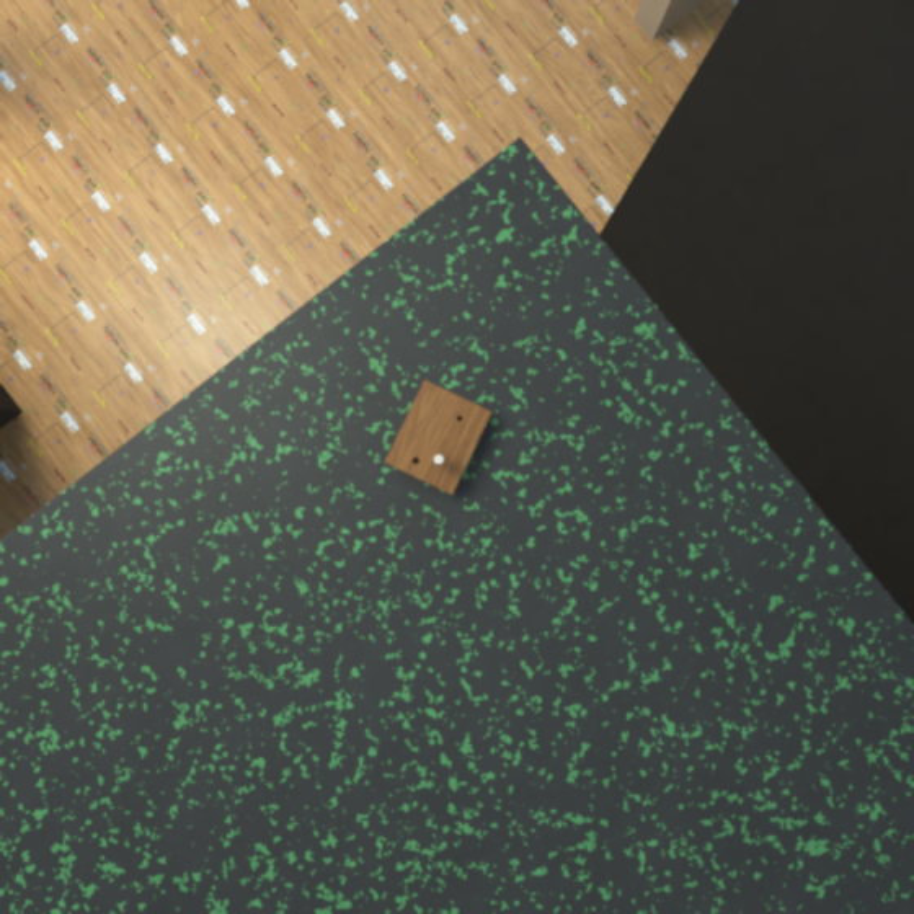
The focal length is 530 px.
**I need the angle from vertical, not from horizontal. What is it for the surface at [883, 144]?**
About 0 deg

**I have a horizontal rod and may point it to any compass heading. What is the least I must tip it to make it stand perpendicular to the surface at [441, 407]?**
About 90 deg

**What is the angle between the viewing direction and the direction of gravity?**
About 2 deg

